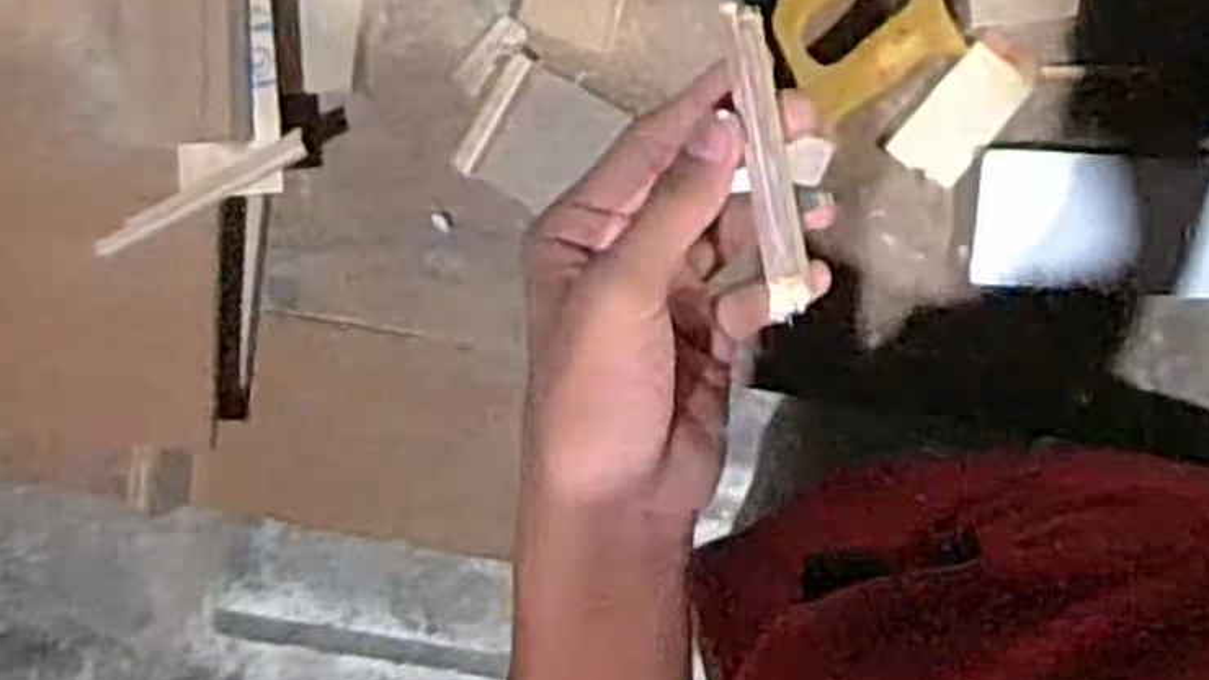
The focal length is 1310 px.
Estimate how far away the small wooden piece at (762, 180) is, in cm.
39.3
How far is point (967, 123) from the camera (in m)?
0.73
